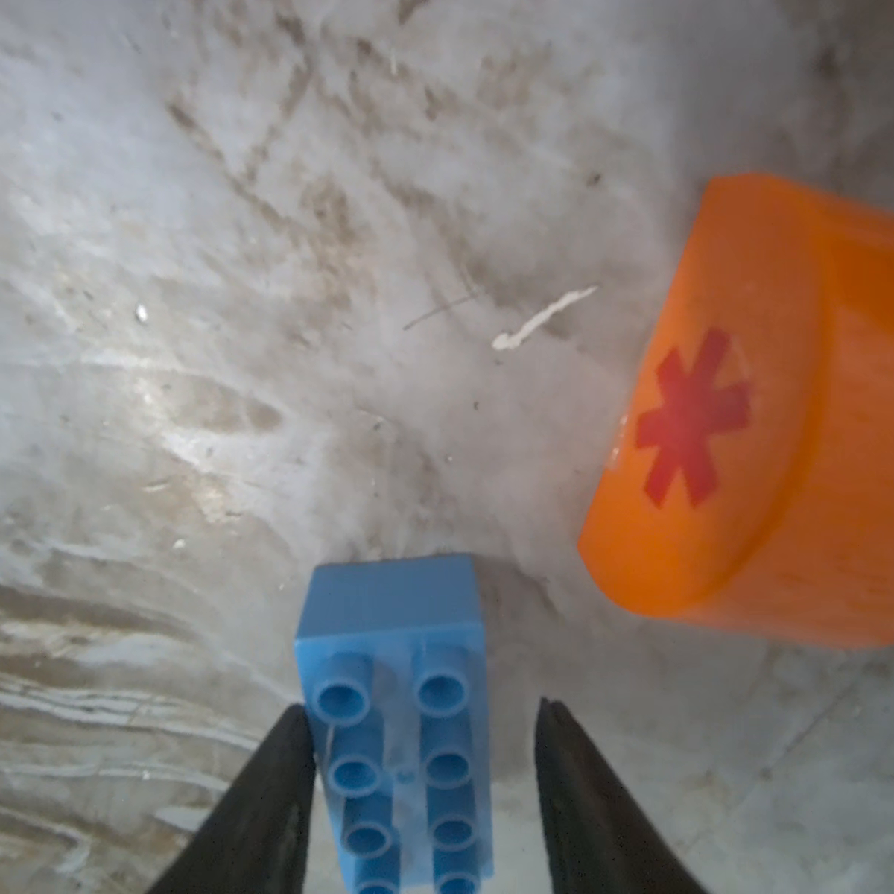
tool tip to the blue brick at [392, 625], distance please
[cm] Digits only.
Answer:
2.7
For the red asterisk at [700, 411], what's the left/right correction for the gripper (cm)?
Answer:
3.6 to the right
